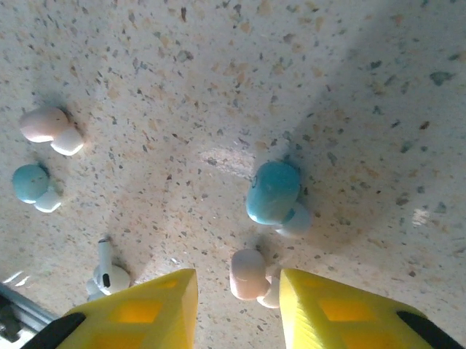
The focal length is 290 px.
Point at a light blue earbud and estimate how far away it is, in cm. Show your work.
Location: (272, 205)
Edge pixels: (265, 164), (284, 235)
Span in pixels = √((284 − 265)² + (235 − 164)²) = 73 px
Physical span ≈ 2.4 cm
Distance = focal length × physical span ÷ span in pixels = 290 × 2.4 ÷ 73 = 9.5 cm
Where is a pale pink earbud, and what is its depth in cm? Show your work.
Location: (46, 123)
Edge pixels: (48, 141), (61, 110)
Span in pixels = √((61 − 48)² + (141 − 110)²) = 34 px
Physical span ≈ 1.5 cm
Distance = focal length × physical span ÷ span in pixels = 290 × 1.5 ÷ 34 = 12.8 cm
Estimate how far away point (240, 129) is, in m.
0.095
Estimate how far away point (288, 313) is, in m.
0.080
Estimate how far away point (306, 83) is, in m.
0.080
